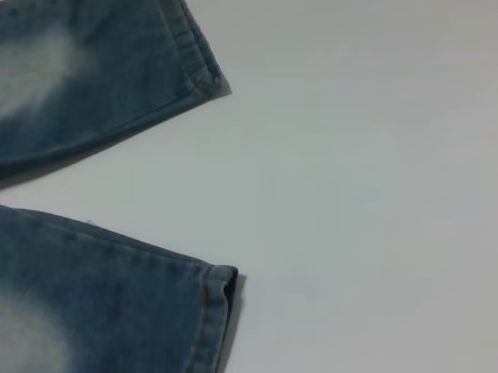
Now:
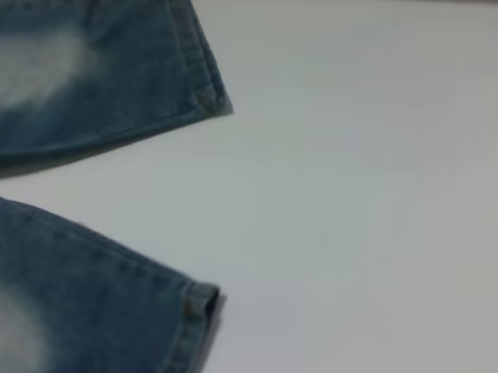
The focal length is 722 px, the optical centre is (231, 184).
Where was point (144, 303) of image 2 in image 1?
[162, 294]
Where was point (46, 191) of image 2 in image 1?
[52, 195]
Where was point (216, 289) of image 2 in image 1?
[234, 270]
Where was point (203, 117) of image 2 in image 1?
[201, 100]
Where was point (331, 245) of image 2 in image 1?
[346, 211]
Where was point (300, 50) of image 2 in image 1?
[292, 20]
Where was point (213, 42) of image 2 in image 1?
[203, 24]
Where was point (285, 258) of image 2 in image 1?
[301, 230]
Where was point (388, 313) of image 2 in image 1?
[413, 272]
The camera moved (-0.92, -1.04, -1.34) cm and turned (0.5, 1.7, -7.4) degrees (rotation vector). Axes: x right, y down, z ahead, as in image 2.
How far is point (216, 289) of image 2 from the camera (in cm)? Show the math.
Same point in image 1: (234, 270)
Lens distortion: small
Without the rotation = (234, 270) rotated by (-0.5, -1.7, 7.4) degrees = (201, 275)
Disparity in x = 201 - 216 = -15 px
Pixels from centre = 201 - 231 = -30 px
Depth = (focal length × move right - pixels from centre × move ahead) / disparity = (722 × (-0.92) - (-30) × (-1.34)) / (-15) = (-664.24 - 40.2) / (-15) = -704.44 / (-15) = 47.0 cm
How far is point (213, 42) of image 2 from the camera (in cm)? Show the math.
Same point in image 1: (203, 24)
Lens distortion: small
Without the rotation = (203, 24) rotated by (-0.5, -1.7, 7.4) degrees = (202, 27)
Disparity in y = 27 - 42 = -15 px
Pixels from centre = 27 - 184 = -157 px
Depth = (focal length × move down - pixels from centre × move ahead) / disparity = (722 × (-1.04) - (-157) × (-1.34)) / (-15) = (-750.88 - 210.38) / (-15) = -961.26 / (-15) = 64.1 cm
